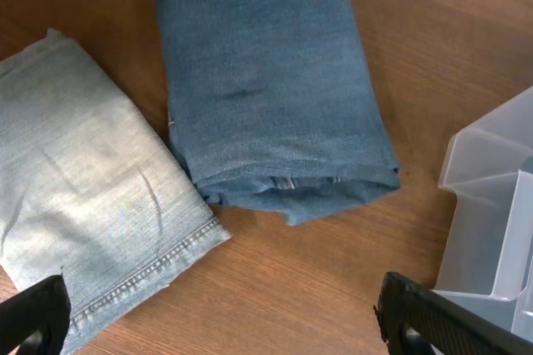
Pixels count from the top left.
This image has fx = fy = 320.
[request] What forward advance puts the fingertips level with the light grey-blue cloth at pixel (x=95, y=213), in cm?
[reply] Close to 15.5 cm.
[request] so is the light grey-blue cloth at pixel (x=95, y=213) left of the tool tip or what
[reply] yes
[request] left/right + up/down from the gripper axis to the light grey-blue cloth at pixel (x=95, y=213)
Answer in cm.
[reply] It's 10.9 cm to the left and 7.1 cm down.
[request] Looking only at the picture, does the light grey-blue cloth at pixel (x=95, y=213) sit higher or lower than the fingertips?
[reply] In the picture, the light grey-blue cloth at pixel (x=95, y=213) appears higher than the fingertips.
